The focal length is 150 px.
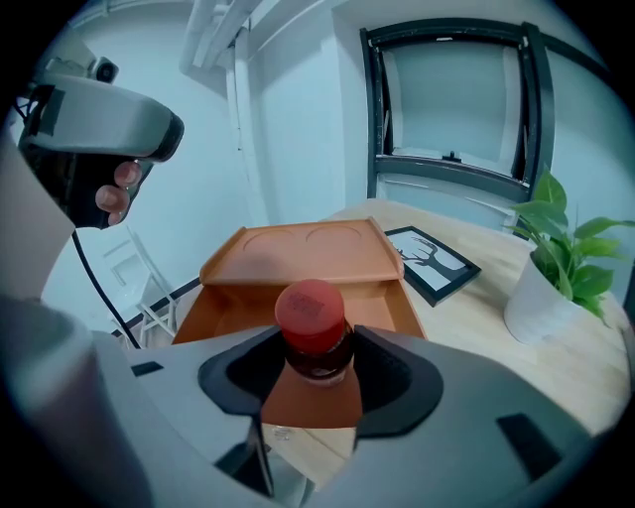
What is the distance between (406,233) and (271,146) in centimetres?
117.8

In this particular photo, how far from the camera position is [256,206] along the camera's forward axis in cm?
110.1

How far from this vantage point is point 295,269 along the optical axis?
171 mm

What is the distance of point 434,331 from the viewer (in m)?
0.147

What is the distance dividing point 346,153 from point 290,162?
0.471 meters

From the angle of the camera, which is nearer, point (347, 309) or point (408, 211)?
point (347, 309)

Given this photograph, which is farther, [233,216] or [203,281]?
[233,216]

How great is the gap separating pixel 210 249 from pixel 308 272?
5.008ft

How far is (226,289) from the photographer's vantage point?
17.7 cm

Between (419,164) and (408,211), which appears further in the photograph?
(419,164)

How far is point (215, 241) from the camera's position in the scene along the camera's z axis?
1.297m

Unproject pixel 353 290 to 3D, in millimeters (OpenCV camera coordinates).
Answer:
(44, 47, 183)

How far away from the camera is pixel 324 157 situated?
0.759 metres

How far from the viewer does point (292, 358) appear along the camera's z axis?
0.092 metres

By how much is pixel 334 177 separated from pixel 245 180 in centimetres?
72.7

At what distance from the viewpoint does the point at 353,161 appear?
719 millimetres

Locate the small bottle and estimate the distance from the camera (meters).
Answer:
[318,356], 0.084 meters

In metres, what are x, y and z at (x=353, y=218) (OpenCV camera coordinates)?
(0.111, -0.110, 0.465)
